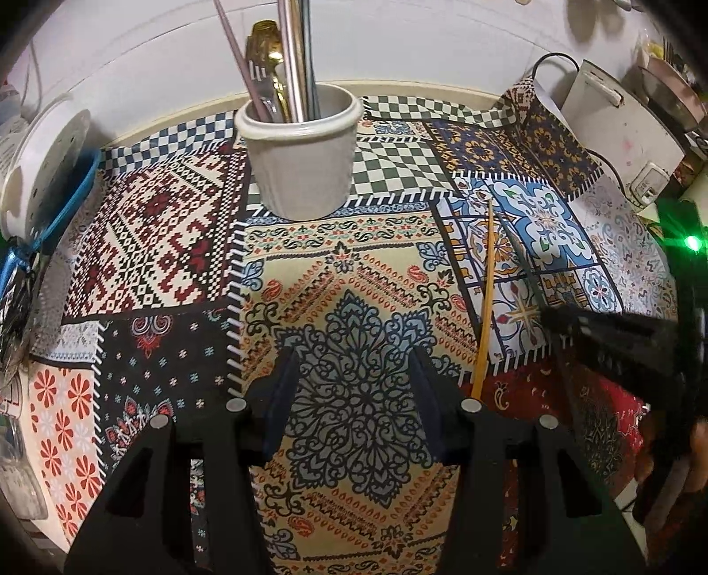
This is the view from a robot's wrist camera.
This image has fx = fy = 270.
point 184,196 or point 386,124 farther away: point 386,124
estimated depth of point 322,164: 0.175 m
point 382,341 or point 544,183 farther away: point 544,183
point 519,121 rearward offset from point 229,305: 0.113 m
